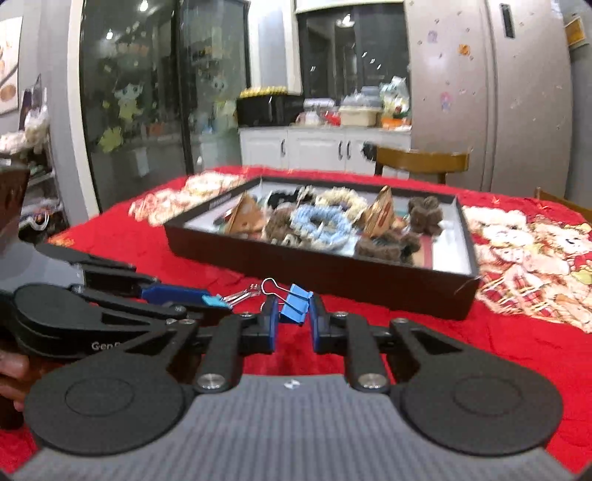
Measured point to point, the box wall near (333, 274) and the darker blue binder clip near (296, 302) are 0.09m apart.
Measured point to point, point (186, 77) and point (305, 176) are 1.65m apart.
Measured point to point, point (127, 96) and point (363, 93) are 1.65m apart.
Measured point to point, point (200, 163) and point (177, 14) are 1.23m apart.
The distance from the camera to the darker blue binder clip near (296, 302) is 0.14m.
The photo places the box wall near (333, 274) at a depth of 0.22m.
